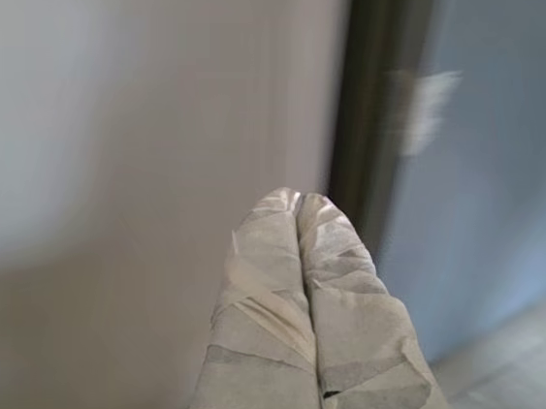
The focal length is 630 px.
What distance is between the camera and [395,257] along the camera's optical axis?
2.763 feet

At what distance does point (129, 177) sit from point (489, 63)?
377 millimetres

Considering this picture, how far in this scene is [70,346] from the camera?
75.8 centimetres

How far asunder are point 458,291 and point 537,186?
0.685 feet

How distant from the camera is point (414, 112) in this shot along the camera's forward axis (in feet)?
2.190

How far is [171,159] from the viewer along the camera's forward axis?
0.650 meters

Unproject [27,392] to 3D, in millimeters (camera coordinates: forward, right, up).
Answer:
(771, -306, -230)

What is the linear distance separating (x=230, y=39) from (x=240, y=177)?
6.93 inches

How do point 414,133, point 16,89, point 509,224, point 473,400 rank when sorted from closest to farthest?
1. point 16,89
2. point 414,133
3. point 509,224
4. point 473,400

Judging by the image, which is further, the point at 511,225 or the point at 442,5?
the point at 511,225

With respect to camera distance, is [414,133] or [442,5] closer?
[442,5]

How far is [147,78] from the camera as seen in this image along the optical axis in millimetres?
571

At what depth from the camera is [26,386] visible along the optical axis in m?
0.763

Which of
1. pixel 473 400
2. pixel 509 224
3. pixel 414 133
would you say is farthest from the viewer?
pixel 473 400

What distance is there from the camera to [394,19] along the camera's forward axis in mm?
648

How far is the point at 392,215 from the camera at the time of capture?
775 mm

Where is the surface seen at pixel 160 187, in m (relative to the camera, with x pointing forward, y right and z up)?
(0.666, -0.120, 0.018)

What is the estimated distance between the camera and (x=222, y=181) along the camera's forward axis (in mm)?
710

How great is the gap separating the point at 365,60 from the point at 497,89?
144 mm

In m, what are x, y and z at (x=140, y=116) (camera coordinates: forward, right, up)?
(0.592, -0.125, 0.080)

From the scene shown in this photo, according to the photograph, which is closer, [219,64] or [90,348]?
[219,64]

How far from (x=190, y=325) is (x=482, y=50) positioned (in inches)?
19.14

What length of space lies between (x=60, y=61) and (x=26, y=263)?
224mm
